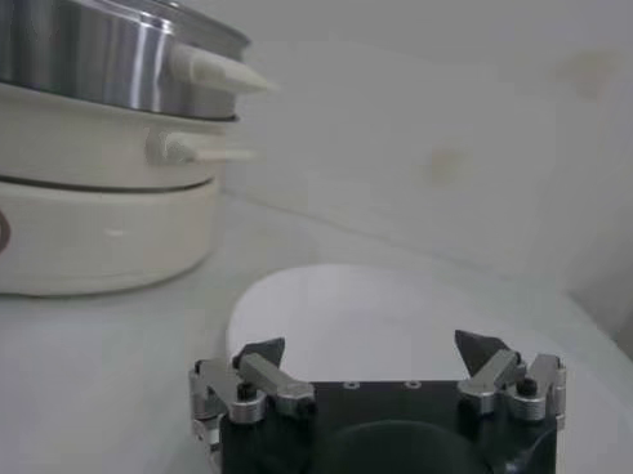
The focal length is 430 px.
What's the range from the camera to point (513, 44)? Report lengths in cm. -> 58.0
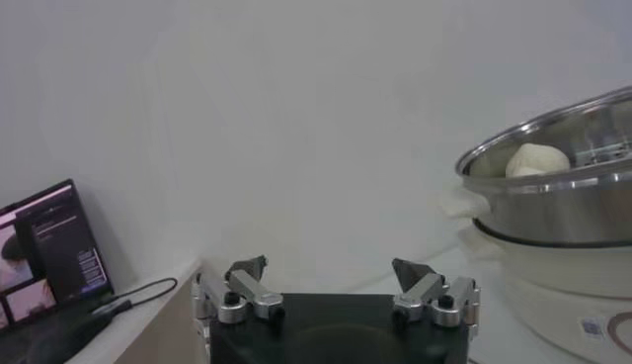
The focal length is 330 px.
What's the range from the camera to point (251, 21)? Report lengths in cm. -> 62.7
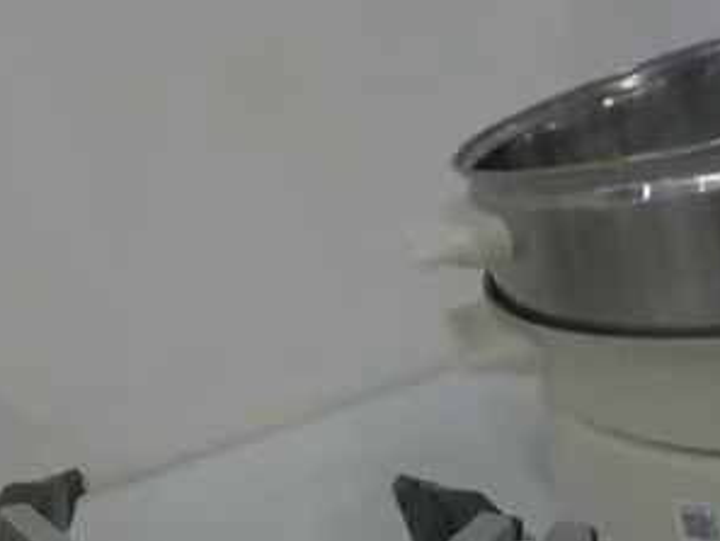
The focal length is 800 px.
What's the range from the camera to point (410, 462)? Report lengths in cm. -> 59.5
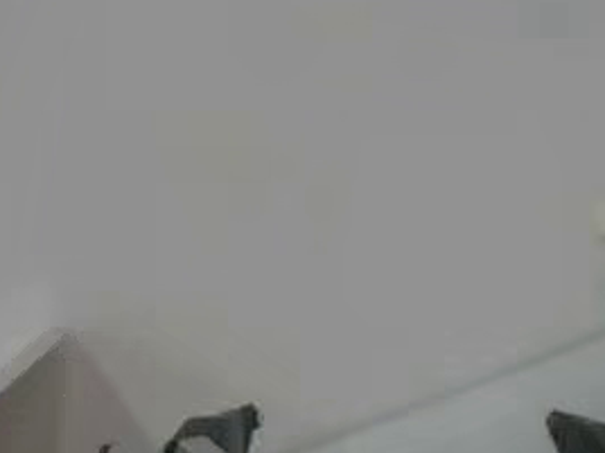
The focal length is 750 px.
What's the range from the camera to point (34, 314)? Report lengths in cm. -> 72.0
